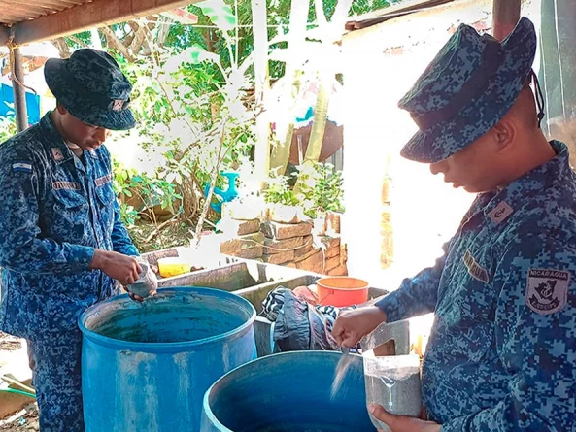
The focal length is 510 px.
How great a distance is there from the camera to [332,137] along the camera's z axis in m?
9.79

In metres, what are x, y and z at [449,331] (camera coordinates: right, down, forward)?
(0.34, 0.24, 1.10)

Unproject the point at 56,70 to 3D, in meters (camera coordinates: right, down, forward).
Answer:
(-0.87, -0.55, 1.87)

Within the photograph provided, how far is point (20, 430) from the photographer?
116 inches

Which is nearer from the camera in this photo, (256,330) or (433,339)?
(433,339)

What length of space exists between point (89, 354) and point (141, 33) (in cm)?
804

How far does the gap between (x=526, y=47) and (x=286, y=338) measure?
70.8 inches

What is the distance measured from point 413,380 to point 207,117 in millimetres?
5925

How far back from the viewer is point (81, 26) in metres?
2.69

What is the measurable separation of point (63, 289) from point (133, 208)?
575 centimetres

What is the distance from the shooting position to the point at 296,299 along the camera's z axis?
266 cm

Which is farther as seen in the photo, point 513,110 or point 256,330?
point 256,330

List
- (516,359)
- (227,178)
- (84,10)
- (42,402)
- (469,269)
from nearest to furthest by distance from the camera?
(516,359)
(469,269)
(42,402)
(84,10)
(227,178)

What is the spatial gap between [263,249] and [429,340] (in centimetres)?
452

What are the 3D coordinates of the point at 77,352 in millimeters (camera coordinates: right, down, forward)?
(-813, 528, 1924)

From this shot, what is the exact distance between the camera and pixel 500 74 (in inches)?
39.0

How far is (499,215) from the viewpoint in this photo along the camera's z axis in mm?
1038

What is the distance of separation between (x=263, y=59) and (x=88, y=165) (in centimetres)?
507

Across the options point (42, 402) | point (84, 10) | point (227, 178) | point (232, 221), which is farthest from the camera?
point (227, 178)

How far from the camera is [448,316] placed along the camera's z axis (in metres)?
1.11

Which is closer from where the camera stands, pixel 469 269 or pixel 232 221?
pixel 469 269

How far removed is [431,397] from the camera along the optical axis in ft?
3.80

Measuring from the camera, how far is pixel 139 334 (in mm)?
2051
